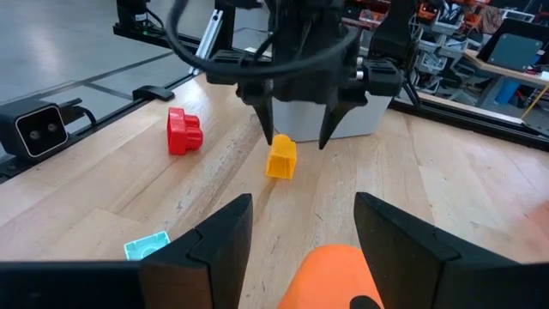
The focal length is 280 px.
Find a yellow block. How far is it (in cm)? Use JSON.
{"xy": [283, 155], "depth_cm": 30.9}
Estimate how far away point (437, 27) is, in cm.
177.4
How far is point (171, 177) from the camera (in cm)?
29.9
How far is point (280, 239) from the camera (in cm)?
25.8
